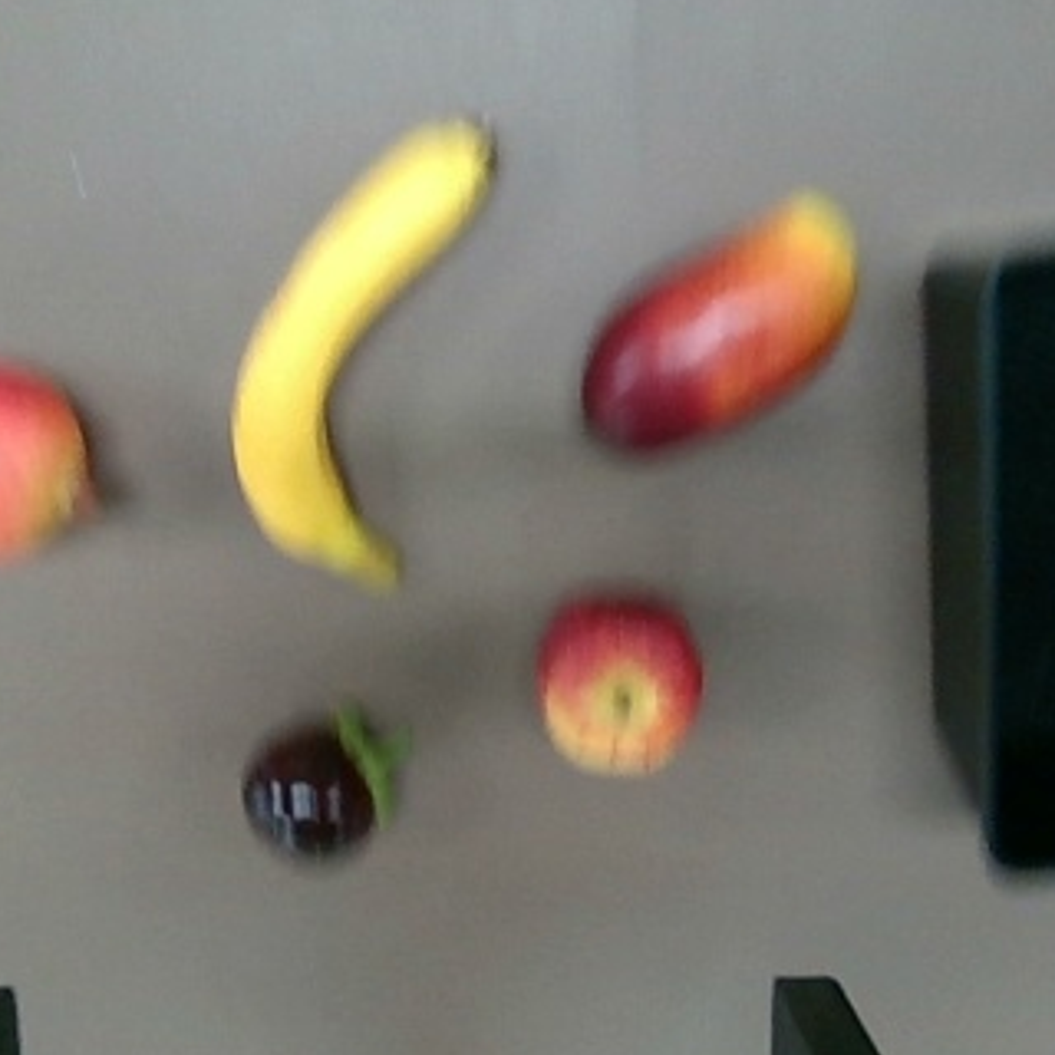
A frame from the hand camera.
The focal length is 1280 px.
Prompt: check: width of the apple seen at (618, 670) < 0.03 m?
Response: No

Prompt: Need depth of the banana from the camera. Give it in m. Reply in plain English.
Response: Approximately 0.482 m.

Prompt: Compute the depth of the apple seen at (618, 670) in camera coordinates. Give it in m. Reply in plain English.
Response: Estimated at 0.512 m.

